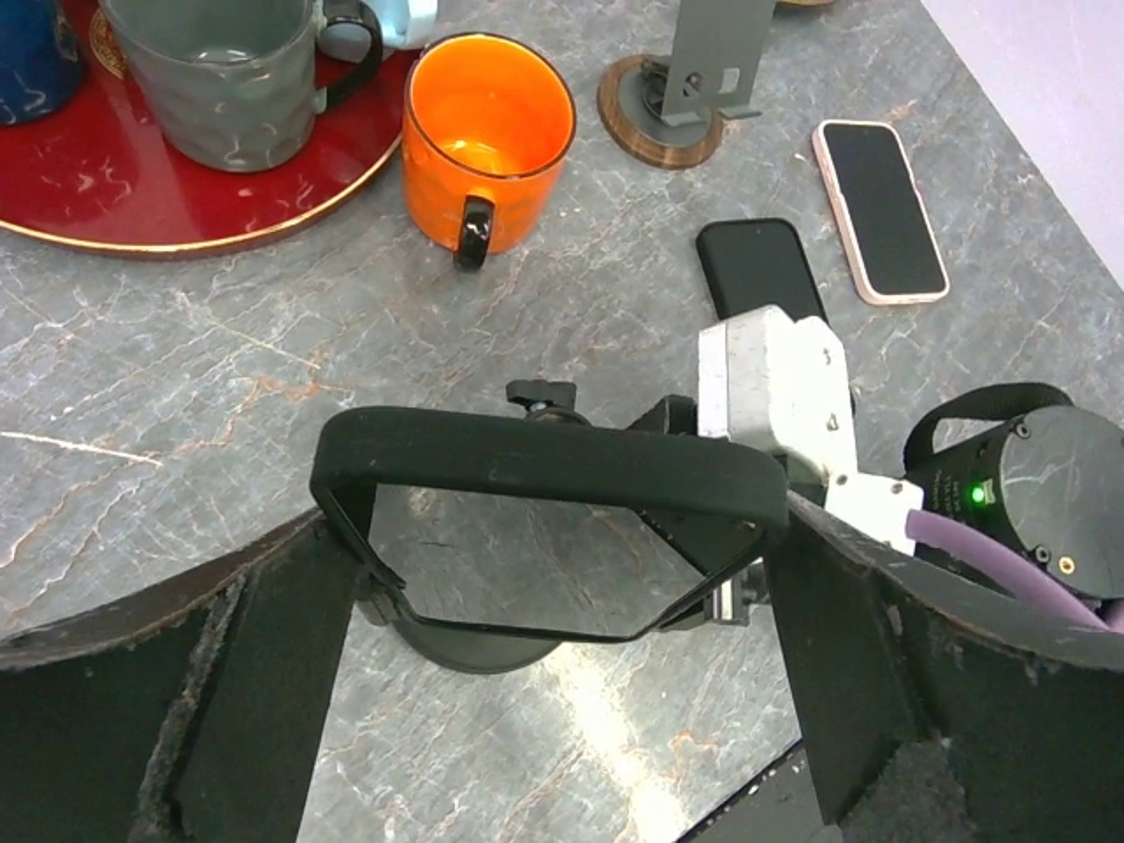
nearest to cam (the black phone seen at (756, 262)|the red tray) = the red tray
the orange cup - width = 3.3 inches
the orange cup z distance from camera = 15.6 inches
